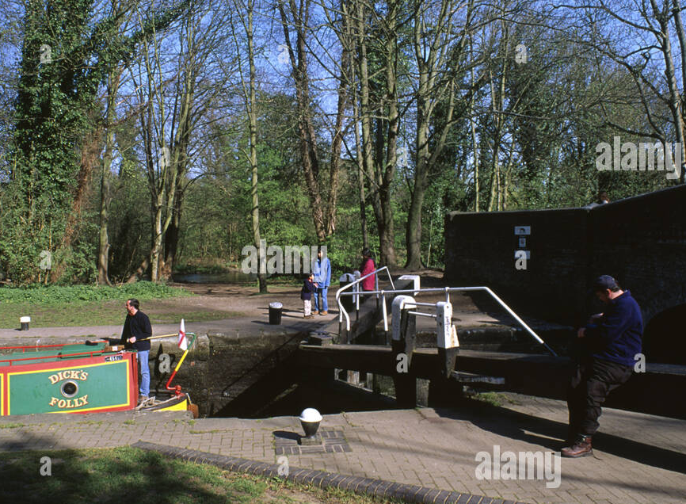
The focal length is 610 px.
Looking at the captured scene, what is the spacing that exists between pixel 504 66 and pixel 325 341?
16.6m

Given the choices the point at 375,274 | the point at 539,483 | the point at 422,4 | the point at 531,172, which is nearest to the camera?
the point at 539,483

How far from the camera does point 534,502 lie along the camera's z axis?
4.29 m

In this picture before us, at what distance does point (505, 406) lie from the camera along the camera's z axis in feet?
24.4

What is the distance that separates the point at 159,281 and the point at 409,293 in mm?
13910

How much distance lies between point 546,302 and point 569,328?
1898mm

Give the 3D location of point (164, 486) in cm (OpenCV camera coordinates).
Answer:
(-140, 184, 455)

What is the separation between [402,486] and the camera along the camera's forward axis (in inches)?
179

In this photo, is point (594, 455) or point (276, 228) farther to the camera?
point (276, 228)

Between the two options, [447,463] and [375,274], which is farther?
[375,274]

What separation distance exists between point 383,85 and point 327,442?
18.9 m

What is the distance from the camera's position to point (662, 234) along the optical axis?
9.86 metres

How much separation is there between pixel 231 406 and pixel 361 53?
1251 cm

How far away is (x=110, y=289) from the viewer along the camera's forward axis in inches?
724

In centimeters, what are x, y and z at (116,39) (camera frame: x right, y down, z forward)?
(-778, -725, 2068)

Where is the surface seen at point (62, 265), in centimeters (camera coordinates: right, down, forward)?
(-916, 41, 1905)

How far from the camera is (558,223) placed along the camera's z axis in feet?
43.0

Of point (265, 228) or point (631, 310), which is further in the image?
point (265, 228)

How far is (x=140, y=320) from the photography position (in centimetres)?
932

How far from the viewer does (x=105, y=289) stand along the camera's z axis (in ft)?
59.9

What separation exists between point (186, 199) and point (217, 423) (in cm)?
2723

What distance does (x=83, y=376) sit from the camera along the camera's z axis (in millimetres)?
8568

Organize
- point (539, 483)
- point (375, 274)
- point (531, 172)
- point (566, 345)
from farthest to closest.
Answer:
point (531, 172)
point (375, 274)
point (566, 345)
point (539, 483)
